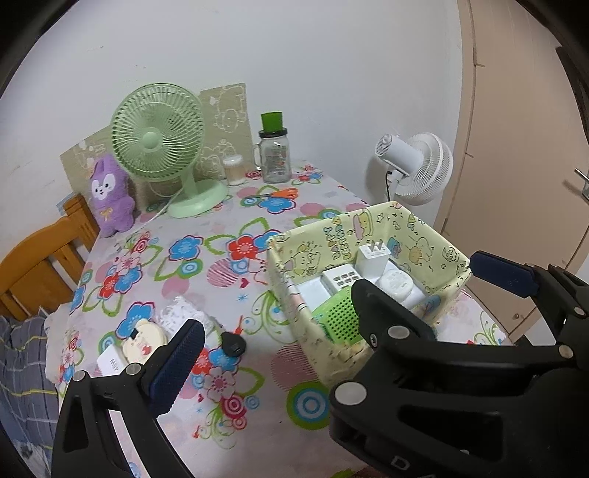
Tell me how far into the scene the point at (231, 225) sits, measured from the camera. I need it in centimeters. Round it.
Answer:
The depth is 45 centimeters.
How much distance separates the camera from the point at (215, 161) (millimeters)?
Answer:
Its depth is about 605 millimeters.
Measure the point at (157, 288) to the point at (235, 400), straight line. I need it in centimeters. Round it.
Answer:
roughly 24 centimeters
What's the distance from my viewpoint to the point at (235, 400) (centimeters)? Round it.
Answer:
I'd estimate 21 centimeters.
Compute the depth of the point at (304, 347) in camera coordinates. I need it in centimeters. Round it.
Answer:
About 21 centimeters from the camera.
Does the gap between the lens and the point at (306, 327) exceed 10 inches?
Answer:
No.
